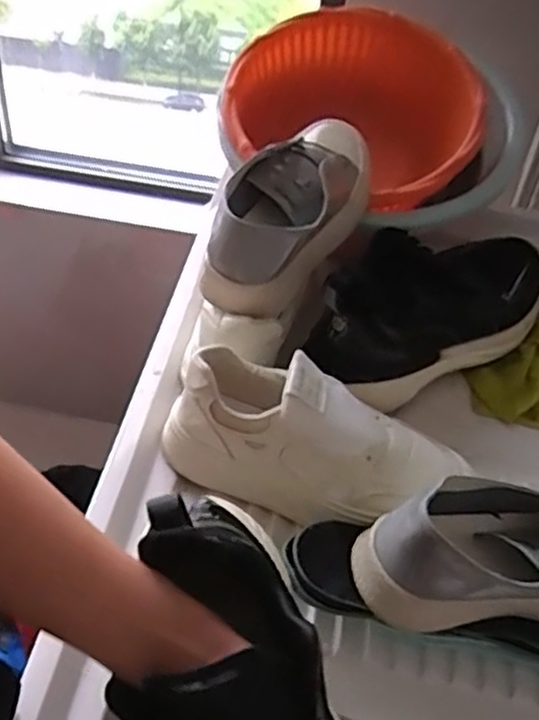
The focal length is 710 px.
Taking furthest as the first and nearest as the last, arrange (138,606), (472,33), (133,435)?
(472,33)
(133,435)
(138,606)

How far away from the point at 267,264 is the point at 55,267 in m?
1.137

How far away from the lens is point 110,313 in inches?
65.93

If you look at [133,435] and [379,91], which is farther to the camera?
[379,91]

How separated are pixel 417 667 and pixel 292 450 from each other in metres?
0.187

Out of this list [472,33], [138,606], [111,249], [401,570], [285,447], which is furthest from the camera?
[111,249]

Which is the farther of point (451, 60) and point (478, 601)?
point (451, 60)

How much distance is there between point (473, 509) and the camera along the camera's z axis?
538mm

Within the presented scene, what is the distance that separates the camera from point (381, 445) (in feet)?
1.827

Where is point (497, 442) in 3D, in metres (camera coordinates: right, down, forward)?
(0.219, 0.084, 0.713)

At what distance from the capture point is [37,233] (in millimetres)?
1568

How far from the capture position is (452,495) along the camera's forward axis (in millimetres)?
518

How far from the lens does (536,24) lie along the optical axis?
1.170m

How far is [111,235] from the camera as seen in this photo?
4.873ft

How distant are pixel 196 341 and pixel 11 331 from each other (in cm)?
131.9

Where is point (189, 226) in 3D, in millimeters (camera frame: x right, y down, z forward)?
(-162, -252, 1400)

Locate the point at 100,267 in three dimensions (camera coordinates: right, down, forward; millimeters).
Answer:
(-385, -201, 1581)

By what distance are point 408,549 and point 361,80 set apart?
0.646 metres

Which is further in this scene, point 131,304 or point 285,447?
point 131,304

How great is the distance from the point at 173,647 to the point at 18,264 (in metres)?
1.450

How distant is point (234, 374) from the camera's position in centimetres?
59.5

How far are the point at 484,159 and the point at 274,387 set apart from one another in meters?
0.420

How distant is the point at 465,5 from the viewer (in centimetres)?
127.0
